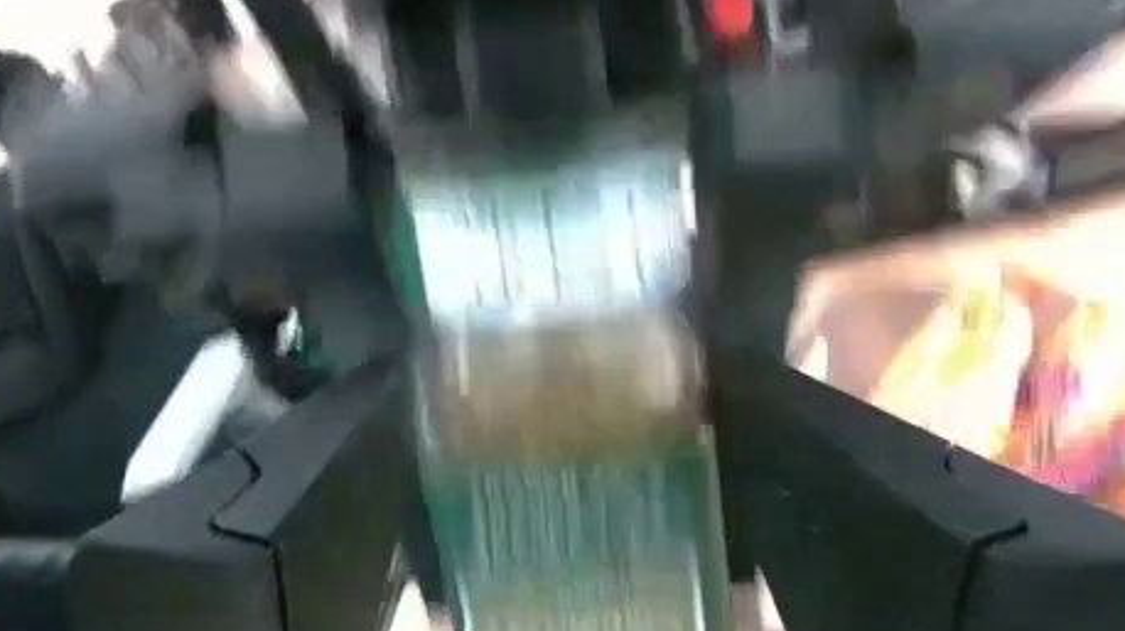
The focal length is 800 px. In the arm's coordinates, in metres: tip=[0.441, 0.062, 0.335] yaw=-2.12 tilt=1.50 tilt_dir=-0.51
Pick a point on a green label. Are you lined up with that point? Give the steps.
Green label: pixel (551, 408)
Where the gripper would land if lowered vertically: (559, 378)
Error right in the picture ≈ 0.000 m
Error up in the picture ≈ -0.011 m
Picture right, in the arm's axes = (cos(yaw), sin(yaw)) = (cos(-2.12), sin(-2.12)) = (-0.522, -0.853)
Picture up, in the arm's axes = (-sin(yaw), cos(yaw)) = (0.853, -0.522)
Move = error right × picture right + error up × picture up = 0.000 × (-0.522, -0.853) + (-0.011) × (0.853, -0.522) = (-0.009, 0.006) m
Goal = tip + move = (0.441, 0.062) + (-0.009, 0.006) = (0.432, 0.068) m
Length of the move = √((-0.009)² + 0.006²) = 0.011 m
Lined up (within 0.02 m)? 0.011 < 0.02, so yes
